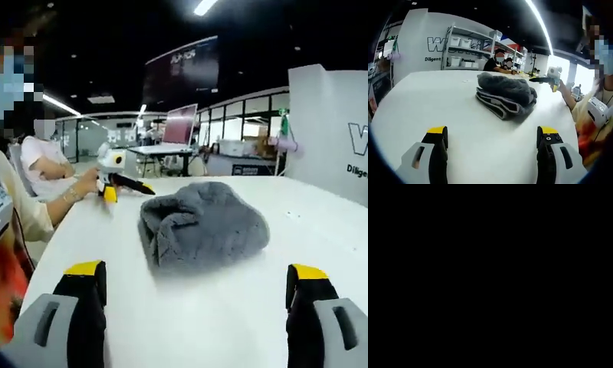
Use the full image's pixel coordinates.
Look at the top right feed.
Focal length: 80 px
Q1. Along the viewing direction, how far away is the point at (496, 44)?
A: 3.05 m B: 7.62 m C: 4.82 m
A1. A

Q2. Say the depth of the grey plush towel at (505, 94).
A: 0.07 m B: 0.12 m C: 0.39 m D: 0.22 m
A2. D

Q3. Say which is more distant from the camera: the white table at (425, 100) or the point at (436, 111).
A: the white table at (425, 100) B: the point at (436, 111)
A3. A

